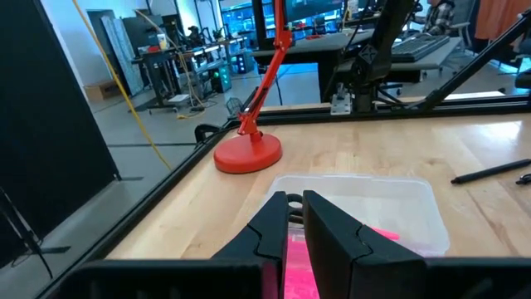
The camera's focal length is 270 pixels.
**Question:** Is the red desk lamp @ [247, 155] less than 30 centimeters from where the fingers end?
**Answer:** nope

